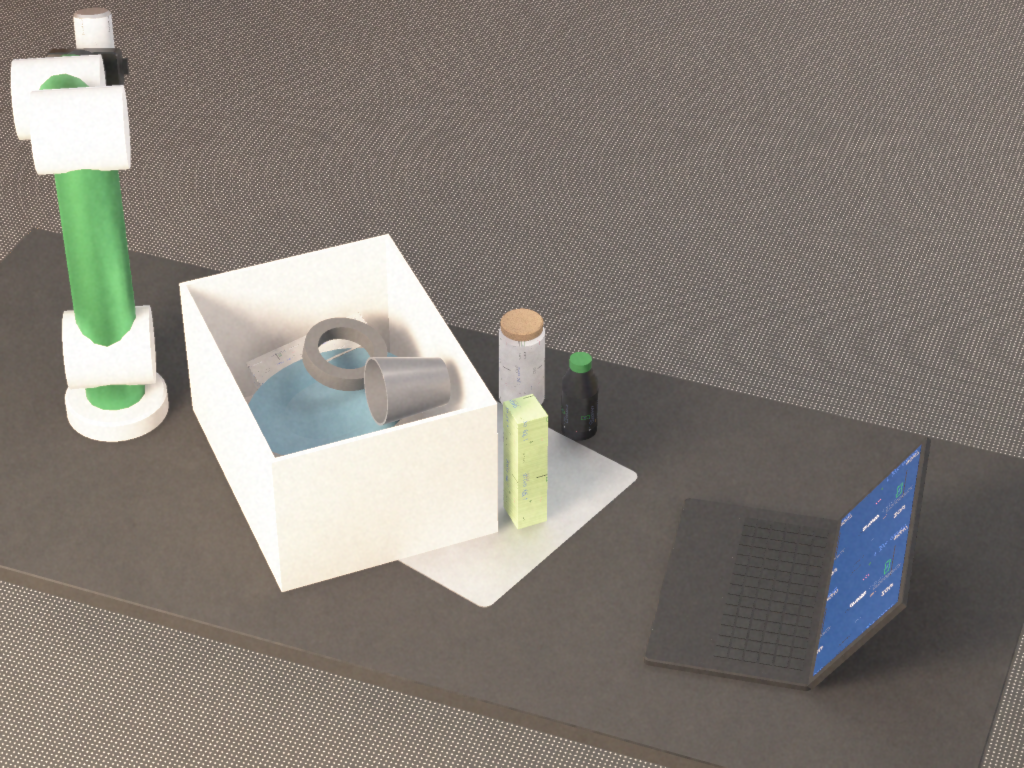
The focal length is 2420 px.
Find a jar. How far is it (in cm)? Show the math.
Location: (521, 355)
Opposite edges: (499, 357), (544, 357)
Apparent span = 544 - 499 = 45 px
Physical span ≈ 6.2 cm
Distance = focal length · physical span / apparent span = 2420 · 6.2 / 45 = 333.4 cm
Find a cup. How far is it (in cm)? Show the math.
Location: (405, 386)
Opposite edges: (407, 357), (407, 416)
Apparent span = 416 - 357 = 59 px
Physical span ≈ 7.6 cm
Distance = focal length · physical span / apparent span = 2420 · 7.6 / 59 = 311.7 cm
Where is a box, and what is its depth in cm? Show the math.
Location: (525, 461)
Opposite edges: (503, 461), (547, 461)
Apparent span = 547 - 503 = 44 px
Physical span ≈ 6.0 cm
Distance = focal length · physical span / apparent span = 2420 · 6.0 / 44 = 330.0 cm
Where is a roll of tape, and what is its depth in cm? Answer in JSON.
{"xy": [344, 332], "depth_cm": 327.3}
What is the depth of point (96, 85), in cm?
321.1
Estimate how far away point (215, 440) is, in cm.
330.0
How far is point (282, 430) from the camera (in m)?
3.201
